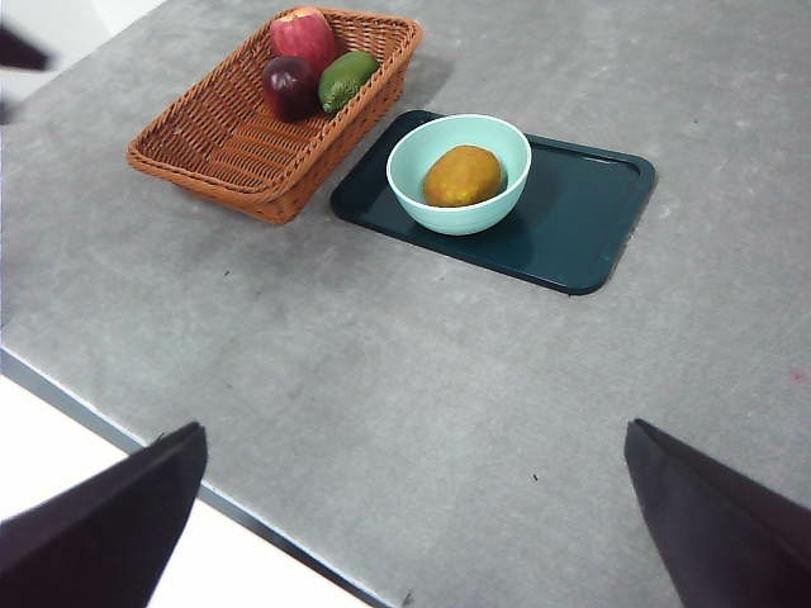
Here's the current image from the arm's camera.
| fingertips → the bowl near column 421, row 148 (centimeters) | 41.8 |
